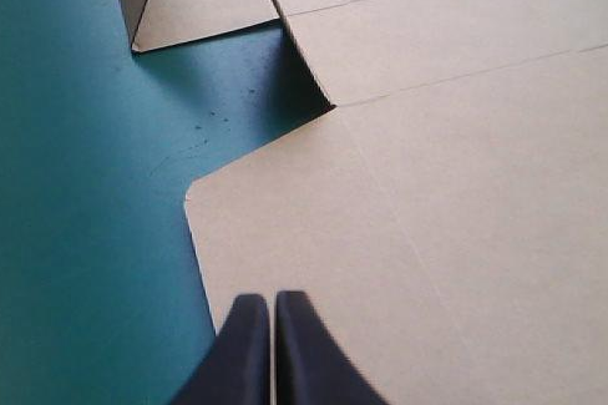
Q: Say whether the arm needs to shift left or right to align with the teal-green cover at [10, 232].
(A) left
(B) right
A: (A)
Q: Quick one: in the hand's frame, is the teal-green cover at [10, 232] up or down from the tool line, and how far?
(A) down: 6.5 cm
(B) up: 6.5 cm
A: (A)
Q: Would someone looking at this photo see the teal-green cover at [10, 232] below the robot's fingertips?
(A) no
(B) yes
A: (A)
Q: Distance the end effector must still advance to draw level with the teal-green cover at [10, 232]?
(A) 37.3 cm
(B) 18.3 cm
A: (B)
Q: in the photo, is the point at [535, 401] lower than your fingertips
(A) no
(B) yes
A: (B)
